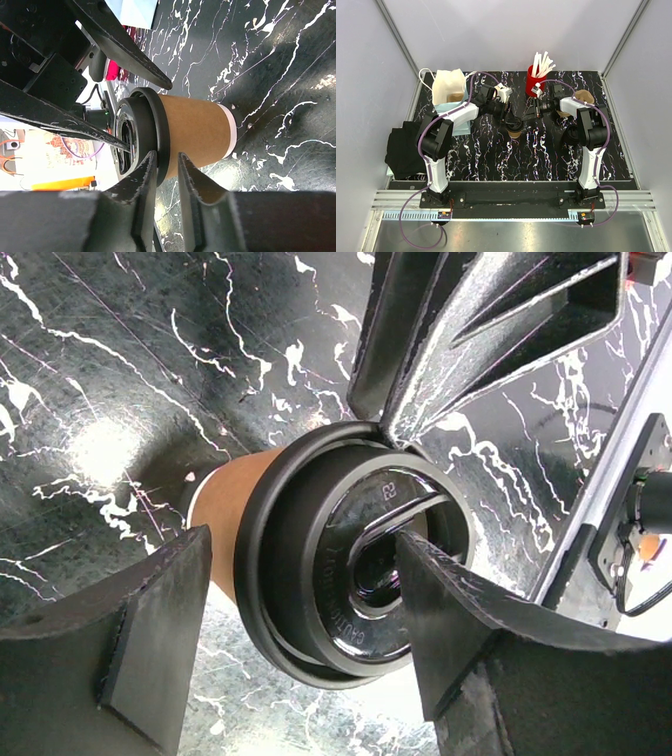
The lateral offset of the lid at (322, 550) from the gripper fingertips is 0.2 inches right.
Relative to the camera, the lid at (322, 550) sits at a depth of 5.1 inches.
